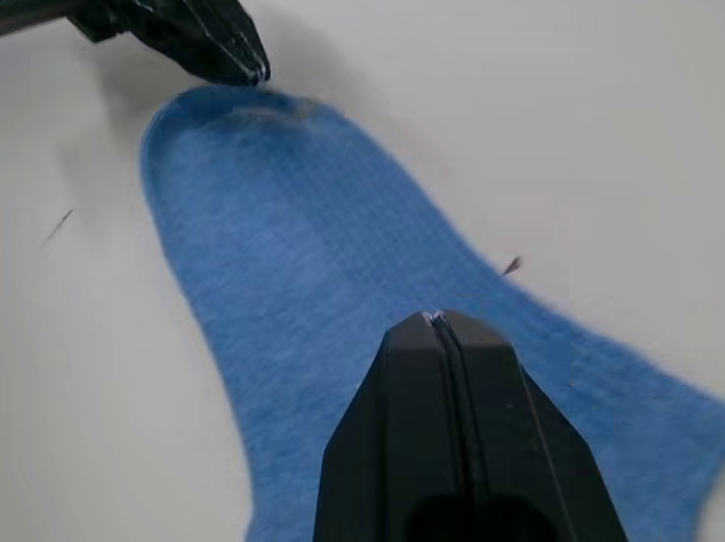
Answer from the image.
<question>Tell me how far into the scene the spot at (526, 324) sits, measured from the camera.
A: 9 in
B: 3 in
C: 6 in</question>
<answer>C</answer>
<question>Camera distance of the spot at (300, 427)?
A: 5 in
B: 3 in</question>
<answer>A</answer>
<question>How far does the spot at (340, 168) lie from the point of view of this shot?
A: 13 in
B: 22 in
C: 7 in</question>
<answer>C</answer>
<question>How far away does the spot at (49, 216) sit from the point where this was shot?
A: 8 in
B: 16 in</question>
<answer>A</answer>
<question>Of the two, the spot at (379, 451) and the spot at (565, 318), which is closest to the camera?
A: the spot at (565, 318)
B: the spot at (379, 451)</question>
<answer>B</answer>
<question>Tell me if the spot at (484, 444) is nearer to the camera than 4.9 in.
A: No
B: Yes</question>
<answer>B</answer>
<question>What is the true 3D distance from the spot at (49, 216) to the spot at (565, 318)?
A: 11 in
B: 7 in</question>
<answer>B</answer>
